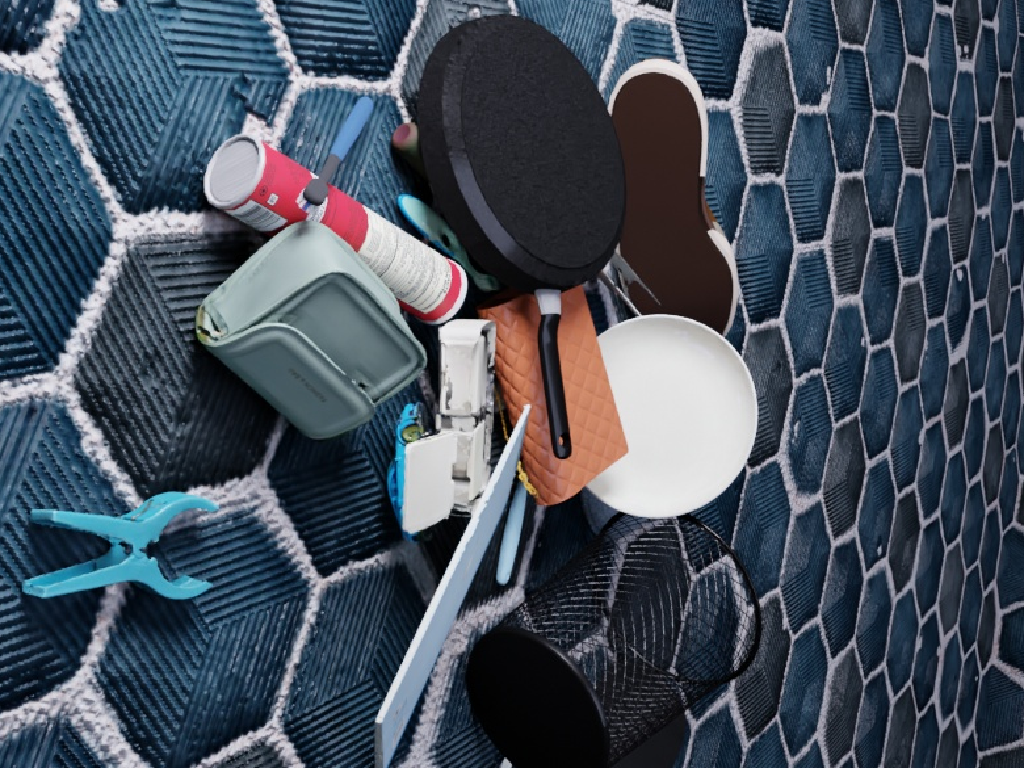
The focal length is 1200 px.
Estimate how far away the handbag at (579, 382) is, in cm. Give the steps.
Edges: (525, 293), (579, 491)
Physical span across the view: about 17.3 cm
Span in pixels = sqrt((579 - 525)^2 + (491 - 293)^2) = 205 px
Depth = focal length * physical span / span in pixels = 1200 * 17.3 / 205 = 101.3 cm
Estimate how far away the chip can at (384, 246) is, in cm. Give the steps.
Edges: (211, 157), (465, 299)
Physical span across the view: about 19.9 cm
Span in pixels = sqrt((465 - 211)^2 + (299 - 157)^2) = 291 px
Depth = focal length * physical span / span in pixels = 1200 * 19.9 / 291 = 82.1 cm
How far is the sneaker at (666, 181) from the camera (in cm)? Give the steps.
Edges: (666, 59), (721, 335)
Physical span across the view: about 27.5 cm
Span in pixels = sqrt((721 - 666)^2 + (335 - 59)^2) = 281 px
Depth = focal length * physical span / span in pixels = 1200 * 27.5 / 281 = 117.4 cm
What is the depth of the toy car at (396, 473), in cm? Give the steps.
Edges: (417, 404), (394, 518)
Physical span across the view: about 8.7 cm
Span in pixels = sqrt((417 - 394)^2 + (518 - 404)^2) = 116 px
Depth = focal length * physical span / span in pixels = 1200 * 8.7 / 116 = 90.0 cm
